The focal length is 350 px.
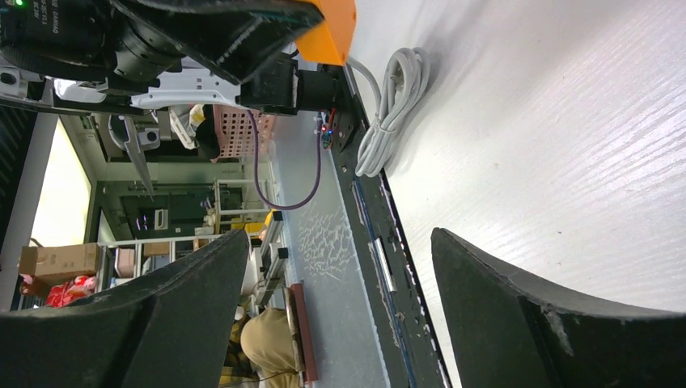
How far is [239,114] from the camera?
0.936m

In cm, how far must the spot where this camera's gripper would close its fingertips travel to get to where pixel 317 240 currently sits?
53.4

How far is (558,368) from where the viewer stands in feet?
0.206

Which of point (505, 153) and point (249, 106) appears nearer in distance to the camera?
point (505, 153)

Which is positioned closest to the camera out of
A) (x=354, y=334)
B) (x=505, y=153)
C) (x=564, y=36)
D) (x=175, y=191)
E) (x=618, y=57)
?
(x=618, y=57)

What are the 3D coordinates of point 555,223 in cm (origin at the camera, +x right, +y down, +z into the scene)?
(14.1, 1.9, 22.9)

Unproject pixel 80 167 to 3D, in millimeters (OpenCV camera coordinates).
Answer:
(-3332, -352, 4427)

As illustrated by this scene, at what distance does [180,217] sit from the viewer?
487.3cm

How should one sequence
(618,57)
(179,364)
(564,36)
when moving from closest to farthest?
(179,364)
(618,57)
(564,36)

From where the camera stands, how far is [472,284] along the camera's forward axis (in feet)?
0.337

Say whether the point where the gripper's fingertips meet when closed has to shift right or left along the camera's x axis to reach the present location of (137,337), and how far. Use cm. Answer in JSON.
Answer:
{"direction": "left", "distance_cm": 3.9}

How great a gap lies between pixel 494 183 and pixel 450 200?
0.055 m

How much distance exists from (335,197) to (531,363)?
0.514m

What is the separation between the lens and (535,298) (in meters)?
0.074

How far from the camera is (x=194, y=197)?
16.484 feet

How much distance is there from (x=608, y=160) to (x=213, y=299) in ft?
0.718

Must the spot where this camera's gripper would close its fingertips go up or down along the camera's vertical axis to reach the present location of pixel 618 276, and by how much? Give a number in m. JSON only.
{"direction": "down", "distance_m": 0.029}

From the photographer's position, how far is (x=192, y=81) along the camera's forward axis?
500 mm

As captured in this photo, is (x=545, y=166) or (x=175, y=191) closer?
(x=545, y=166)

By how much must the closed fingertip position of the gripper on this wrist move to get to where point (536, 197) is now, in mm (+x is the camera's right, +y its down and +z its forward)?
(137, -15, 92)

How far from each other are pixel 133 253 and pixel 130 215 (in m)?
1.319

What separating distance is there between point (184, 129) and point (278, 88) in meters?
0.578

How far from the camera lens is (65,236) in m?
4.004

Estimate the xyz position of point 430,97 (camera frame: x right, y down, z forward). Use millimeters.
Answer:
(89, -98, 348)

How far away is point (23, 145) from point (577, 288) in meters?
4.922

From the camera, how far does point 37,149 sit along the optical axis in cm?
372.4

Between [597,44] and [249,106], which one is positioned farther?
[249,106]
